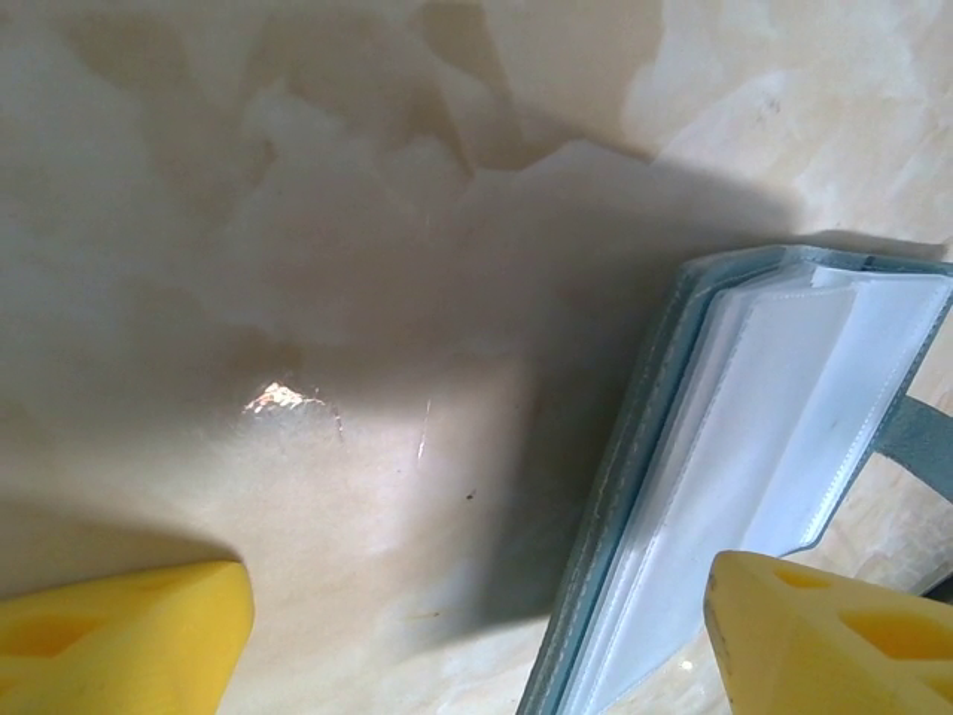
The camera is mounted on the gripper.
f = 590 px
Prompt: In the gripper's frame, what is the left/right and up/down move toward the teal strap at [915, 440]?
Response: Right 13.7 cm; down 2.8 cm.

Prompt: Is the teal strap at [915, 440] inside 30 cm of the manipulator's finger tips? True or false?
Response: True.

